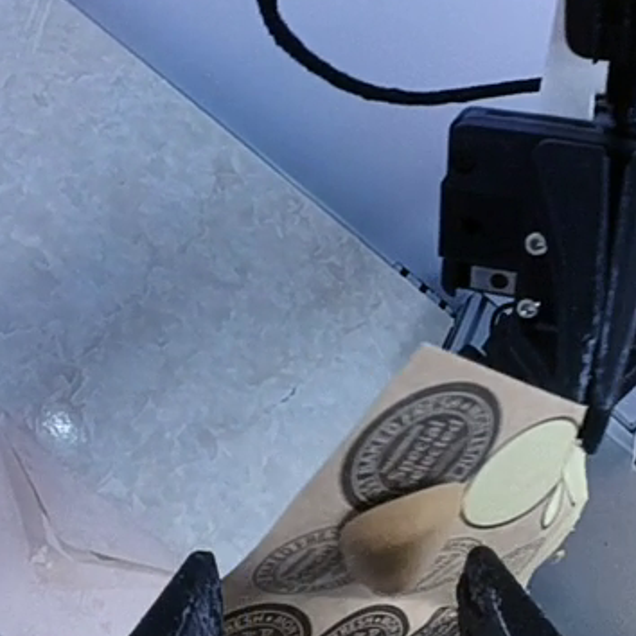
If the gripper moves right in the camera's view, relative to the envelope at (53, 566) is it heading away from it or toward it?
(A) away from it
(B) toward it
A

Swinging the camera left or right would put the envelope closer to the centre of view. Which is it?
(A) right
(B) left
B

